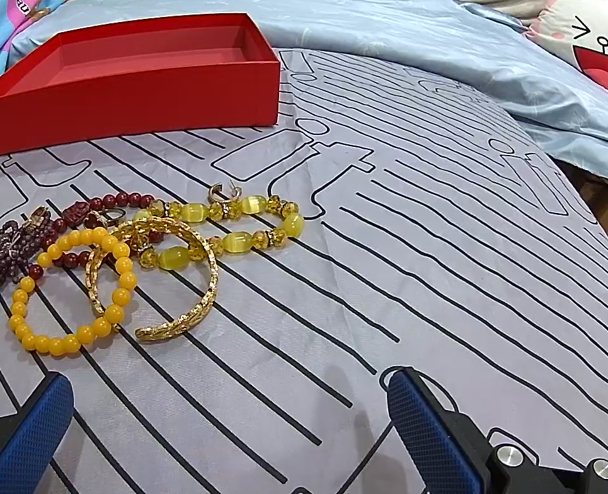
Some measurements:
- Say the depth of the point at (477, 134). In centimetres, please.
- 32.8 cm
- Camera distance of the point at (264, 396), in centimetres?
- 13.4 cm
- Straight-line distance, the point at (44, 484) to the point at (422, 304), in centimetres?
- 17.2 cm
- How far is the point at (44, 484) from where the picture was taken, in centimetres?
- 9.2 cm
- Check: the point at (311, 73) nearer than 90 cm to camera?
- Yes
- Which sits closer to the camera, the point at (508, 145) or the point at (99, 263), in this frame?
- The point at (99, 263)
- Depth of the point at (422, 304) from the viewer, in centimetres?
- 17.4 cm
